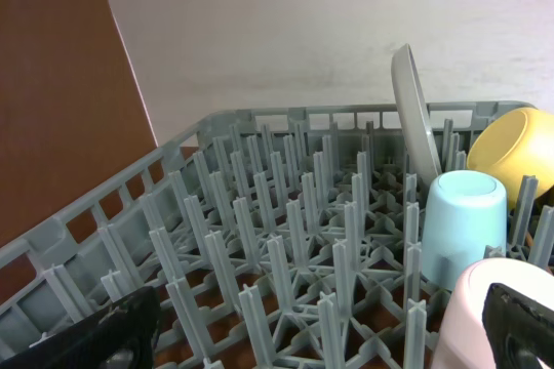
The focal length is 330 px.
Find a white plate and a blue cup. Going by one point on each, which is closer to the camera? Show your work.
White plate: at (411, 108), depth ≈ 31.5 cm
Blue cup: at (466, 200), depth ≈ 25.8 cm
Comparison: 25.8 < 31.5
Answer: blue cup
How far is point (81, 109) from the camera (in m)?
0.558
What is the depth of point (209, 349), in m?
0.262
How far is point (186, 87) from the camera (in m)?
0.656
